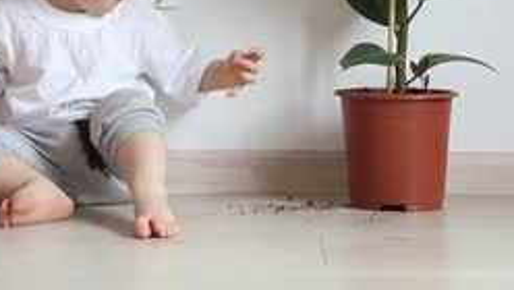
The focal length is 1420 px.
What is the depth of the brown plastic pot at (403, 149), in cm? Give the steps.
Opposite edges: (407, 89), (407, 211)
Real span ≈ 17.4 cm
Span in the image = 211 − 89 = 122 px
Distance = focal length × real span / span in the image = 1420 × 17.4 / 122 = 202.5 cm
